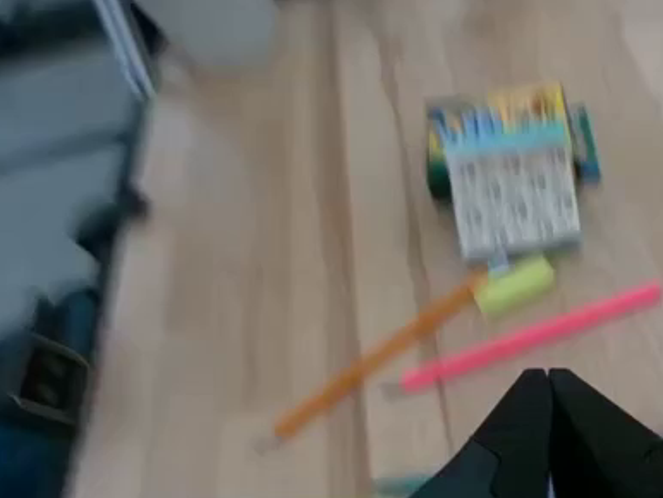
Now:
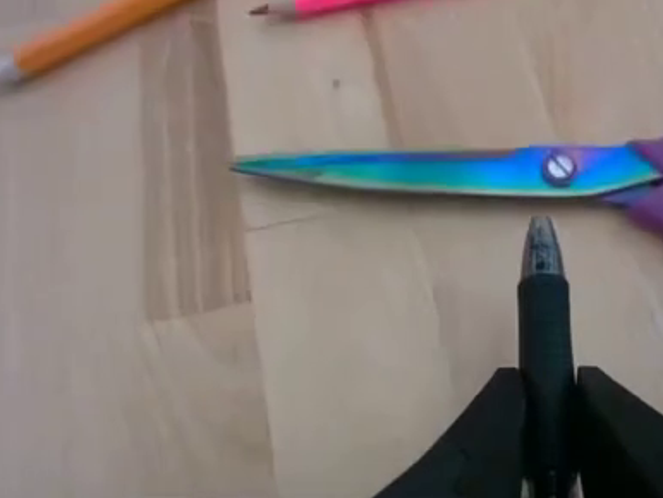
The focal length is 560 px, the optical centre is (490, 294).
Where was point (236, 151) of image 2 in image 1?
[373, 475]
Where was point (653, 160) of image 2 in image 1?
hidden
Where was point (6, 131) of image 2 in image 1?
[269, 468]
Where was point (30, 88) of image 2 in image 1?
[280, 443]
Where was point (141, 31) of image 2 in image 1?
[329, 406]
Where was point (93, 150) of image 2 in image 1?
[306, 477]
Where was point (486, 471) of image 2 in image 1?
on the gripper
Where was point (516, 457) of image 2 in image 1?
on the gripper
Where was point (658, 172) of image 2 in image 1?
hidden
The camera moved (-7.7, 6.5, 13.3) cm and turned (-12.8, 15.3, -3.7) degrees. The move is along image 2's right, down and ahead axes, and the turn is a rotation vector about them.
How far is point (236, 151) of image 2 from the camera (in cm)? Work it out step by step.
Match in image 1: (373, 475)
Lens distortion: small
With the camera's turn undone = (373, 475) rotated by (12.8, -15.3, 3.7) degrees = (204, 341)
Disparity in y = 341 - 151 = 190 px
Pixels from centre = 341 - 294 = 47 px
Depth = (focal length · move down - pixels from centre · move ahead) / disparity = (560 · 6.5 - 47 · 13.3) / 190 = (3640 - 625.1) / 190 = 3014.9 / 190 = 15.9 cm
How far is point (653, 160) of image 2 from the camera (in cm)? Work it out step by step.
Match in image 1: hidden, so can't triangulate
Depth by eye ≈ 16.1 cm
